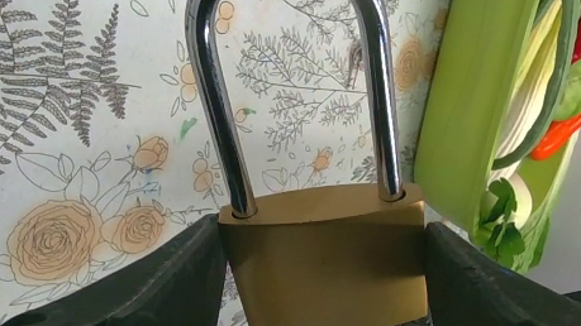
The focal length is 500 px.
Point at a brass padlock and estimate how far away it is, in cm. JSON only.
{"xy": [327, 259], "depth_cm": 13.9}
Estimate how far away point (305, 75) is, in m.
0.311
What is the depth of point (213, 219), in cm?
14.4
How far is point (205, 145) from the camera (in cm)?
26.6
